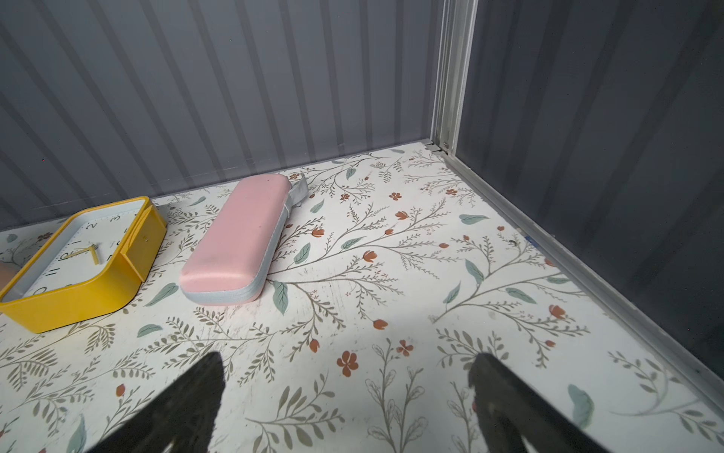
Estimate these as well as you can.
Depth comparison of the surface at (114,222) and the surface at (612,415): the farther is the surface at (114,222).
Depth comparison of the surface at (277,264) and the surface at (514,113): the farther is the surface at (514,113).
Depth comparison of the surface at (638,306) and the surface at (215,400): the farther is the surface at (638,306).
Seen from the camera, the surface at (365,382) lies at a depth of 189 mm.
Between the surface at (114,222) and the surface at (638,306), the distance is 585 mm.
